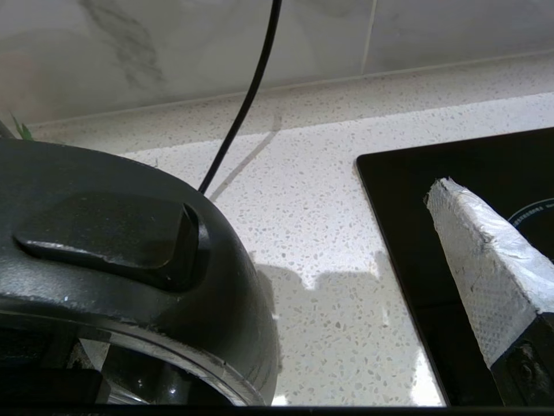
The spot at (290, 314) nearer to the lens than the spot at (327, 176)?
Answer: Yep.
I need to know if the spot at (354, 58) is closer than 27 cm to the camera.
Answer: Nope.
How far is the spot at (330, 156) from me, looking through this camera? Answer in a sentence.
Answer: From where the picture was taken, the spot at (330, 156) is about 38.1 cm away.
